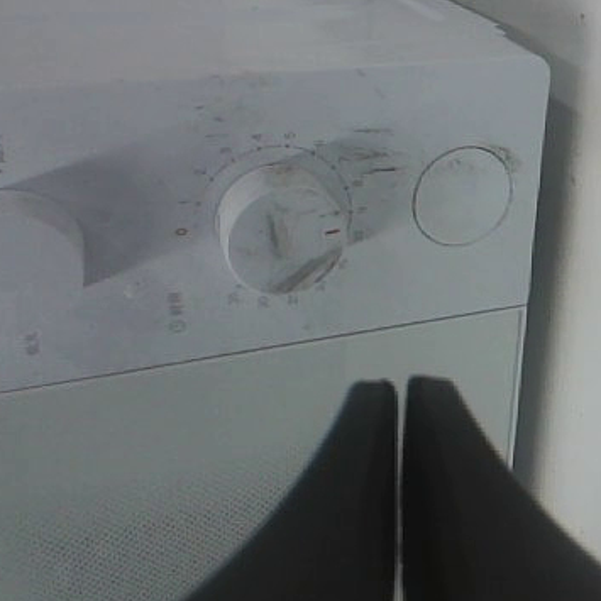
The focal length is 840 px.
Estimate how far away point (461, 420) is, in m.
0.102
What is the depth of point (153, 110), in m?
0.237
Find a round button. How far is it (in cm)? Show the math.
Location: (461, 197)
Edge pixels: (426, 232), (499, 159)
Apparent size = √((499 − 426)² + (232 − 159)²) = 103 px
Actual size ≈ 3.4 cm
Distance = focal length × actual size / apparent size = 840 × 3.4 / 103 = 27.7 cm
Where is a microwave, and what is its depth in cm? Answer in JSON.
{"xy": [193, 19], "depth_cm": 30.6}
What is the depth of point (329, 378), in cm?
29.3
